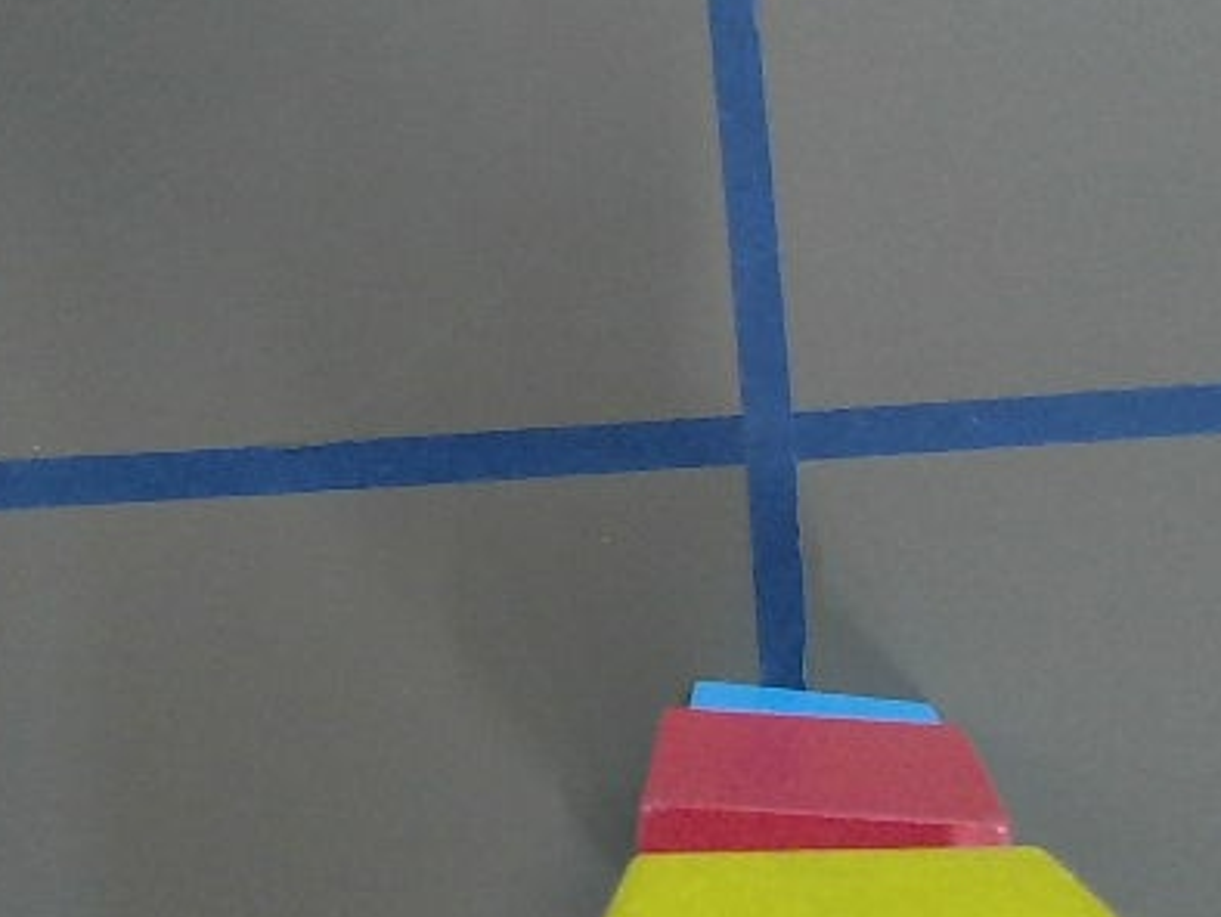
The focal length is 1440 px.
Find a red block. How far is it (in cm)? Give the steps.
Pixel: (732, 779)
Edges: (649, 780), (990, 780)
Size in the image = 990 - 649 = 341 px
Actual size: about 5.1 cm
Distance from the camera = focal length * actual size / size in the image = 1440 * 5.1 / 341 = 21.5 cm
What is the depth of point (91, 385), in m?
0.292
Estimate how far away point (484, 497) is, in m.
0.290
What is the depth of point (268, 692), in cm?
29.0
